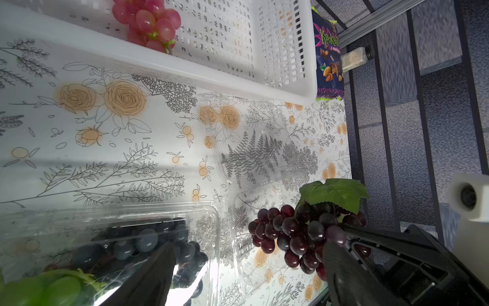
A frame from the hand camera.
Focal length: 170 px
Operator: In a 180-degree rotated copy of this photo, is the gripper to the left of the leaf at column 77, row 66?
Robot: Yes
Operator: Reading the photo left to right like a line of English text, do you come to the leaf after or before the photo's centre?
Robot: Before
